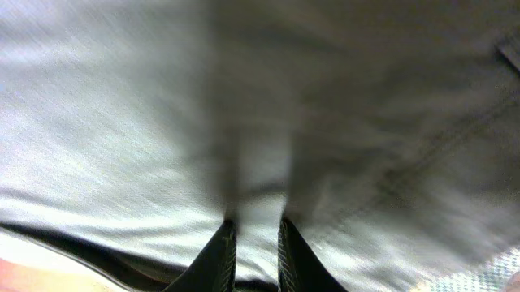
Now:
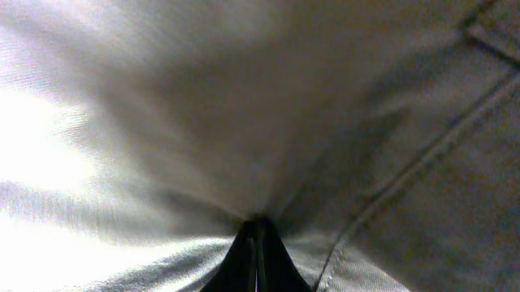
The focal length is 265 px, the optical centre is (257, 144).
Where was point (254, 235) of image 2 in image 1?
on the gripper
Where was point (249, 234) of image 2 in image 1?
on the gripper
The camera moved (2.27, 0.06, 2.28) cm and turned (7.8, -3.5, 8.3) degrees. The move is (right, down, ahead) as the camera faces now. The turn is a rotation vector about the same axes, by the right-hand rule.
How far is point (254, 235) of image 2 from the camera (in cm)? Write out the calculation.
In image 1: it moves with the camera, so can't triangulate
Depth ≈ 8.7 cm
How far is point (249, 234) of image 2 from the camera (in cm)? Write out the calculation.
In image 1: it moves with the camera, so can't triangulate
Depth ≈ 8.7 cm
